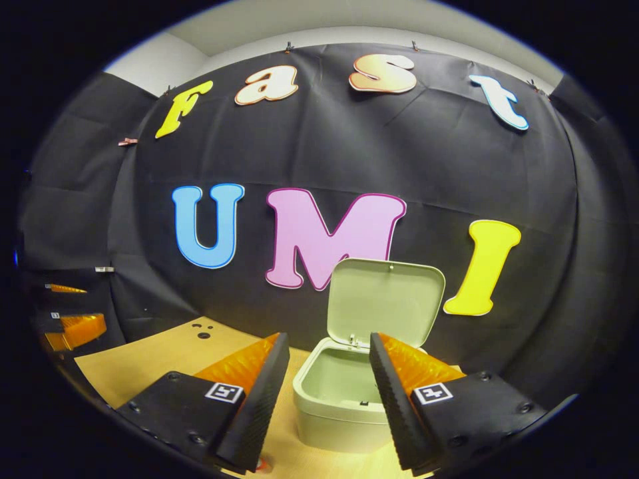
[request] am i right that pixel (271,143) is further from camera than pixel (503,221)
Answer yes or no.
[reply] yes
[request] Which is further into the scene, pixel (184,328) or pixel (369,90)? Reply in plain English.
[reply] Pixel (184,328) sits farther back.
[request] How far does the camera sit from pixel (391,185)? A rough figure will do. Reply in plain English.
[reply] It's about 18 inches away.
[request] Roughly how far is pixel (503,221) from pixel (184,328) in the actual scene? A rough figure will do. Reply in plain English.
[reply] Best guess: 46 inches.
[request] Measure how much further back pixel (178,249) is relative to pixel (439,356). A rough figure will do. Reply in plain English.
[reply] Approximately 5 inches.
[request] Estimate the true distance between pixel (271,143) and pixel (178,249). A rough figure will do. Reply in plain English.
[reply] Looks like 20 inches.
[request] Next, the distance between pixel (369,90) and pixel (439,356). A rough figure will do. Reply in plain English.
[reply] About 37 inches.
